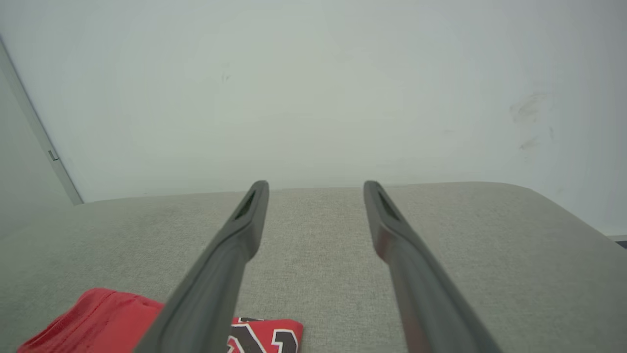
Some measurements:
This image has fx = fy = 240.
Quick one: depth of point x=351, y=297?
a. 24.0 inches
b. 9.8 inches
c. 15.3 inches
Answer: b. 9.8 inches
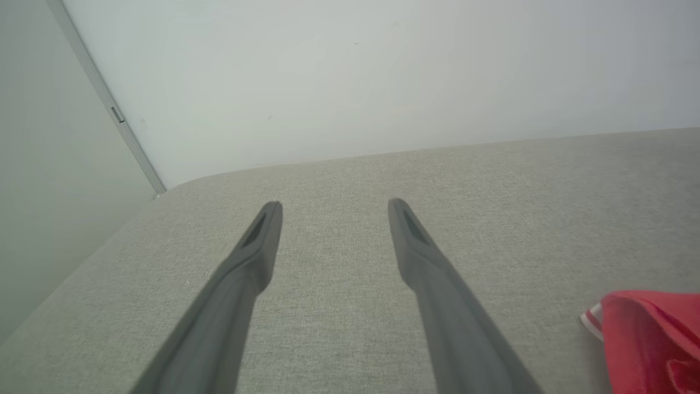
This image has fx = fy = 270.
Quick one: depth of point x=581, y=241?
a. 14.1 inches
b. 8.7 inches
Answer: b. 8.7 inches
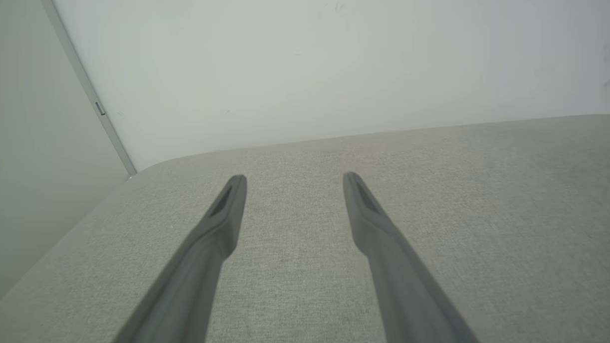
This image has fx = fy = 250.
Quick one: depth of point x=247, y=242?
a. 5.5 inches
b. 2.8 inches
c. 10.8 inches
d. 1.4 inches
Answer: c. 10.8 inches
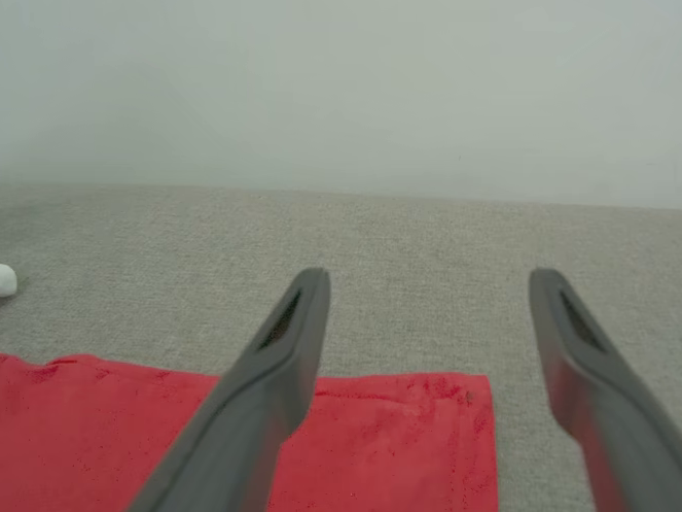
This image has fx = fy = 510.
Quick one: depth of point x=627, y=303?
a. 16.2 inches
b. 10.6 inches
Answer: b. 10.6 inches
